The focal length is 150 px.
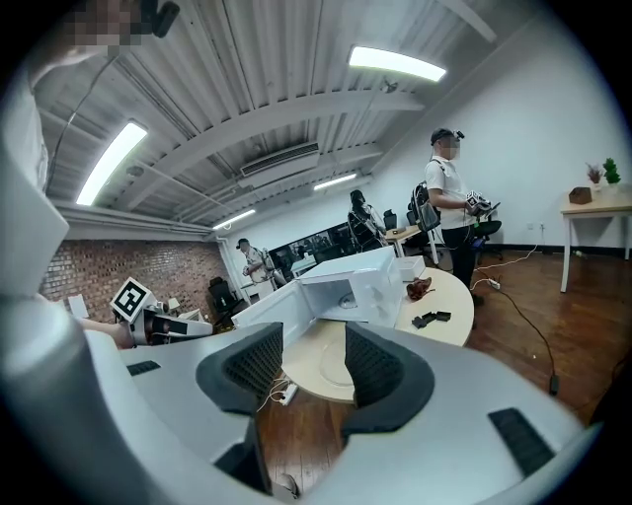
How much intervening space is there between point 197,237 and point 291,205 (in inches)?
116.08

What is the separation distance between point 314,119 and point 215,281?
423.1 cm

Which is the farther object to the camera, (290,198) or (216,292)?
(290,198)

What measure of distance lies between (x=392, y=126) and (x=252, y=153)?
3.004m

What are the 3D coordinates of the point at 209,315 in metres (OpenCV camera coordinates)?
(-2.617, 1.650, 3.144)

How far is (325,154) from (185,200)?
3266 mm

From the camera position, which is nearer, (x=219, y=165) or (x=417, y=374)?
(x=417, y=374)

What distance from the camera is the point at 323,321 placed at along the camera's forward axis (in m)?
0.744

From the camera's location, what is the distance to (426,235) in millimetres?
2413

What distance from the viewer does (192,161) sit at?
4.654ft

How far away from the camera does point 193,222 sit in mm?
3168

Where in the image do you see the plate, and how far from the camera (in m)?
(331, 367), 0.428 m

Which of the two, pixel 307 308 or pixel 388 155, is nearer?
pixel 307 308

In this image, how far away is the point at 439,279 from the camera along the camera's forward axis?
0.631m

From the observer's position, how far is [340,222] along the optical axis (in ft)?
15.364

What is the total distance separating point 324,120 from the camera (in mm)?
2051

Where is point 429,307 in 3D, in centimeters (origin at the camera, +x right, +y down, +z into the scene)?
(47.4, 23.5, 49.9)

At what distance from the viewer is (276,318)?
2.071 feet
